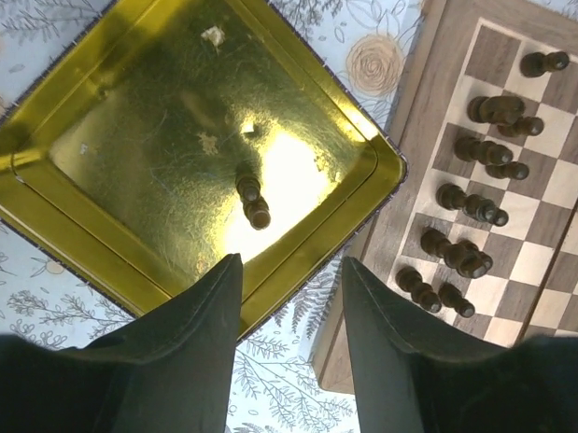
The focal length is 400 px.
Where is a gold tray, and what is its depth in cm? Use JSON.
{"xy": [189, 92], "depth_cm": 24.3}
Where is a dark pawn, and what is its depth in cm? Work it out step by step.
Location: (538, 63)
Endpoints: (520, 65), (568, 63)
Size in the image = √((568 - 520)² + (65 - 63)²) = 48 px
Actual size ≈ 2.7 cm
Distance from the camera = focal length × actual size / size in the image = 400 × 2.7 / 48 = 22.5 cm
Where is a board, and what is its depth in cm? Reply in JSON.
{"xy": [497, 27], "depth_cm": 24.6}
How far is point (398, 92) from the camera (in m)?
0.270
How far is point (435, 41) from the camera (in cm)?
24.2
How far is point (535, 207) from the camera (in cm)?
28.2
